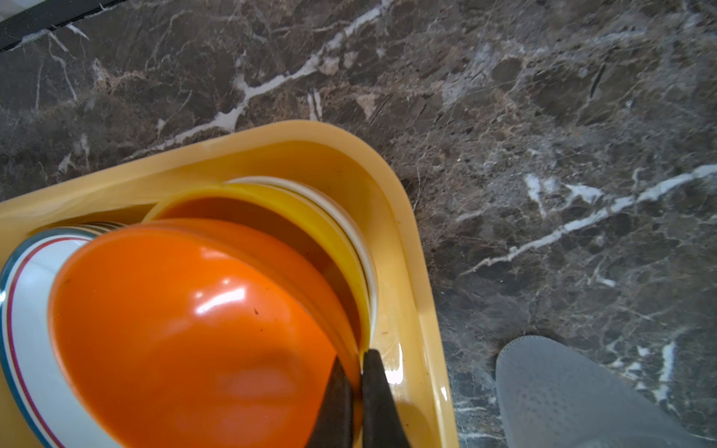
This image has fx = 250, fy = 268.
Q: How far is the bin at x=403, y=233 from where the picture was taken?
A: 4.0 inches
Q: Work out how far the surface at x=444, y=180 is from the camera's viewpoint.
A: 6.5 inches
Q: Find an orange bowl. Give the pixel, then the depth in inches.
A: x=186, y=317, 4.5 inches
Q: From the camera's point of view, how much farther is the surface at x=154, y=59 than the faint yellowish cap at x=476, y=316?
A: no faint yellowish cap in view
